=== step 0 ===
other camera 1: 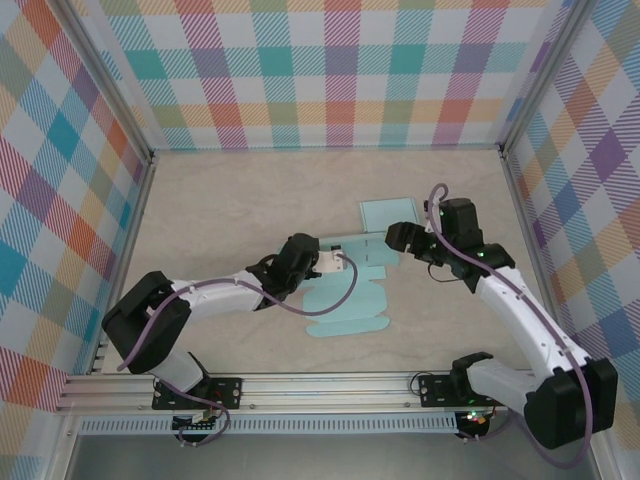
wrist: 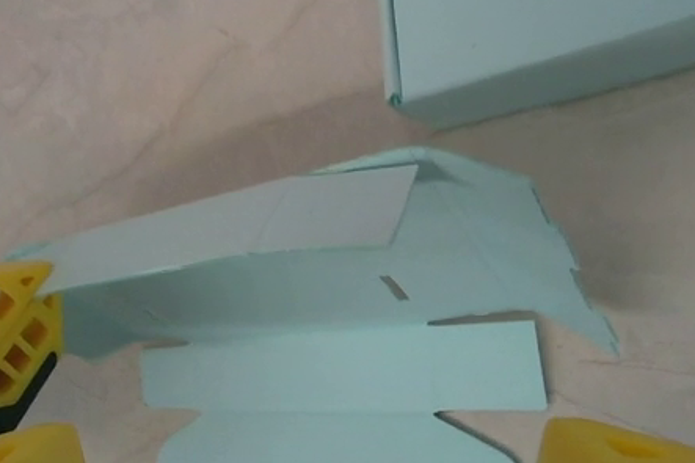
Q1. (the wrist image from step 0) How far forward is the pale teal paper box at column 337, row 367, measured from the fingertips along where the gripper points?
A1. About 0.169 metres.

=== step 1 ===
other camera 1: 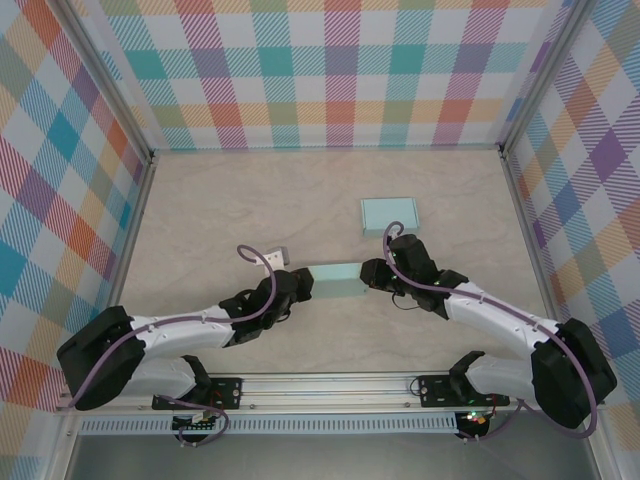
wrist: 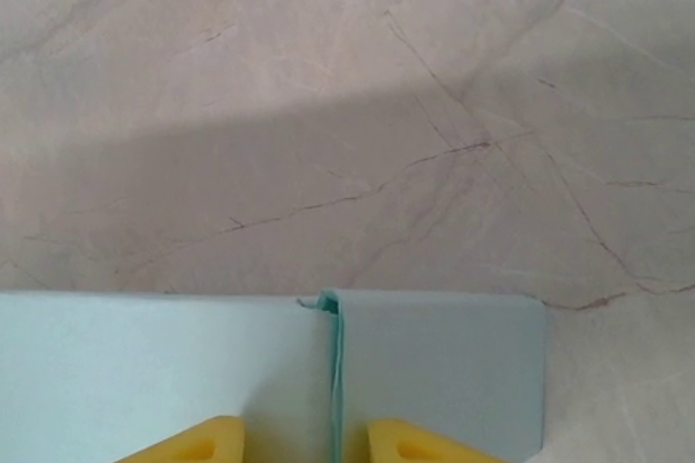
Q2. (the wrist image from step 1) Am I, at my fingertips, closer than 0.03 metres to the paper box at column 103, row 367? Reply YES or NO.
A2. NO.

